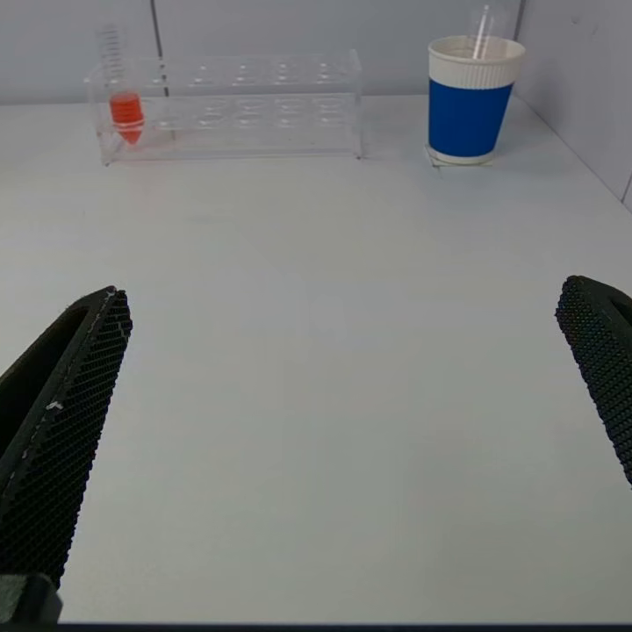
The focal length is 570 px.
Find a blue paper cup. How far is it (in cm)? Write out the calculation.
Pixel: (469, 82)
Opposite edges: (476, 59), (476, 163)
Span in the image = 163 - 59 = 104 px
Actual span ≈ 8.8 cm
Distance from the camera = focal length × actual span / span in the image = 570 × 8.8 / 104 = 48.2 cm
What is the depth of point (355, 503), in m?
0.244
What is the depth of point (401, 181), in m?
0.484
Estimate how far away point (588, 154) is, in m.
0.495
